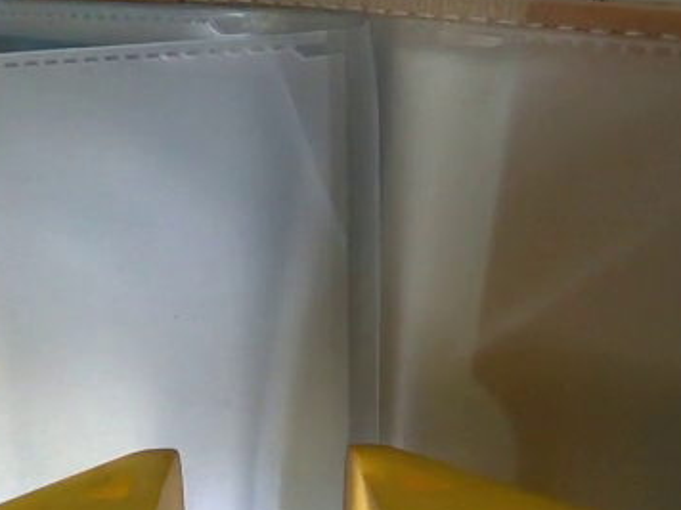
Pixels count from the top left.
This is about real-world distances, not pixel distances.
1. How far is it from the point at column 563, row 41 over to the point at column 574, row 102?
The 3D distance between the point at column 563, row 41 and the point at column 574, row 102 comes to 0.3 inches.
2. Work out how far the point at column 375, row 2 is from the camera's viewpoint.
Relative to the camera, the point at column 375, row 2 sits at a depth of 3.4 inches.
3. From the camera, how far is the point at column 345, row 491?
The scene depth at the point at column 345, row 491 is 3.9 inches.
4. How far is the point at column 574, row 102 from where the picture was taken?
The camera sees the point at column 574, row 102 at a depth of 3.3 inches.
